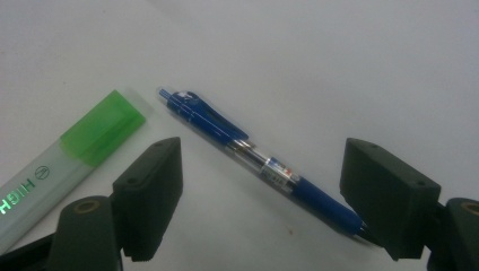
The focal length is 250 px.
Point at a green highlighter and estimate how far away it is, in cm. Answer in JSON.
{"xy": [41, 184], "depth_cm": 12.3}
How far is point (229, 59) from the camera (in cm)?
15.8
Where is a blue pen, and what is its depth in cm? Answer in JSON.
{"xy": [185, 104], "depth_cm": 14.1}
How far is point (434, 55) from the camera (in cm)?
15.9
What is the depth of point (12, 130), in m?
0.14
